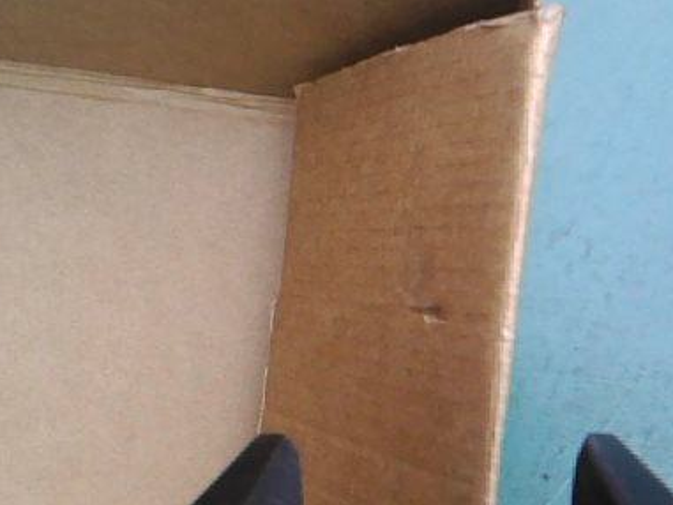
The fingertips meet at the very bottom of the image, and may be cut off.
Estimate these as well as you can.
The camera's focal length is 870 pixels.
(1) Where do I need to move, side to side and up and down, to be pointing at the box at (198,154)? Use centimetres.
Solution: 7.1 left, then 1.1 up
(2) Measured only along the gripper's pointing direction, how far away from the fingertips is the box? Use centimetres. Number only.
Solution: 16.0
